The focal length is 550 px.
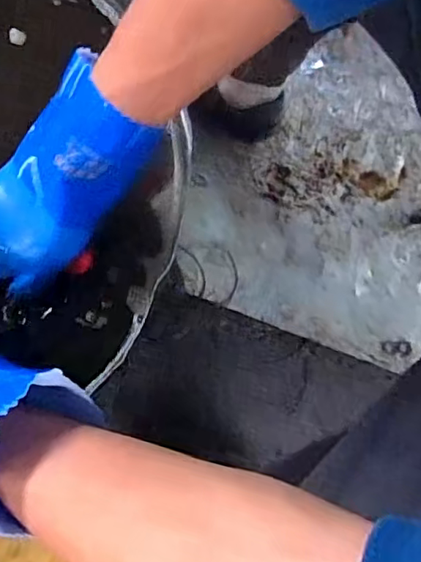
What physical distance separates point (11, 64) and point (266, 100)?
40.2cm

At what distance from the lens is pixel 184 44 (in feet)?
0.964

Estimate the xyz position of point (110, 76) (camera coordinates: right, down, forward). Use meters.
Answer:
(-0.064, -0.132, 0.330)

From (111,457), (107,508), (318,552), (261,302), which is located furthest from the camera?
(261,302)

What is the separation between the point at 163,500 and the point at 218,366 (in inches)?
21.16

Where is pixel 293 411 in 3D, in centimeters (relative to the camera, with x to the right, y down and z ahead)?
(10.7, 17.0, 83.1)

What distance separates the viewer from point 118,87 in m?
0.329

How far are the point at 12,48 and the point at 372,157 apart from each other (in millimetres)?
614

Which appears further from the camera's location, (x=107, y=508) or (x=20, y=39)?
(x=20, y=39)

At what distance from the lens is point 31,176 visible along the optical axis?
396 millimetres

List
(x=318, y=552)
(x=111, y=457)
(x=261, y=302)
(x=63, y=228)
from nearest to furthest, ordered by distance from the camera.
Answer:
(x=318, y=552) → (x=111, y=457) → (x=63, y=228) → (x=261, y=302)

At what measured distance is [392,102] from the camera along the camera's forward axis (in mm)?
928

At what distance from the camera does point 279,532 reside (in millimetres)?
272

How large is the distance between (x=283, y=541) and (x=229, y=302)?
57.9 centimetres

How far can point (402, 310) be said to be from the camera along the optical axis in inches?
34.67

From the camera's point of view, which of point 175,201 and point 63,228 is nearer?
point 63,228

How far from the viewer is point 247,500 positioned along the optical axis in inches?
11.33

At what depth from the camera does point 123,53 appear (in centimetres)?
31.9

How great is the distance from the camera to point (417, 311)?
2.899 feet

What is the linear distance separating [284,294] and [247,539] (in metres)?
0.602

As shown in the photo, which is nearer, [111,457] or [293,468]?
[111,457]

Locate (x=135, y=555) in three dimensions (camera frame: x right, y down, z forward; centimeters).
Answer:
(-3.7, 12.1, 27.5)

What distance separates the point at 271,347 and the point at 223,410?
0.112 meters
